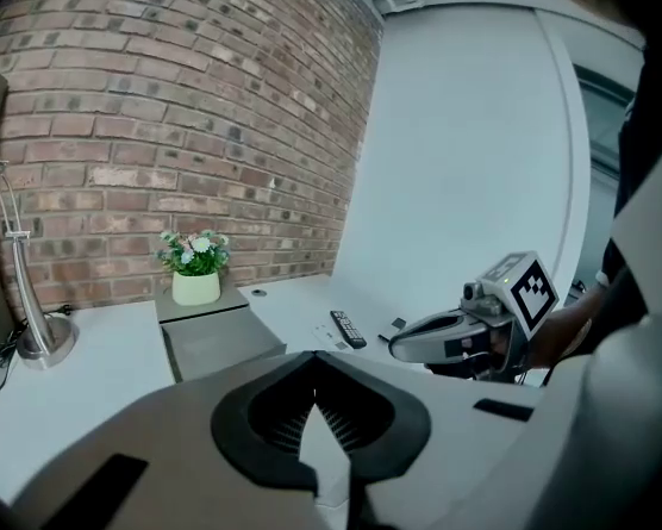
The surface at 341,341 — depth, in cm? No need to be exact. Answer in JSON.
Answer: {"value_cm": 49}
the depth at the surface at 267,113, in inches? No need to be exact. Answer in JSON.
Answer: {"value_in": 19}
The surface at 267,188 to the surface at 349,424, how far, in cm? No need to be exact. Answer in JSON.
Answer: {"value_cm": 67}
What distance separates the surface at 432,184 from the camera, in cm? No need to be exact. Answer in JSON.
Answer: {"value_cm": 76}
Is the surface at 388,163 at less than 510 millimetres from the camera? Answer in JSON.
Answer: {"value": false}
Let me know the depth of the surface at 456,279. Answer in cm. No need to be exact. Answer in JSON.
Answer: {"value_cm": 74}
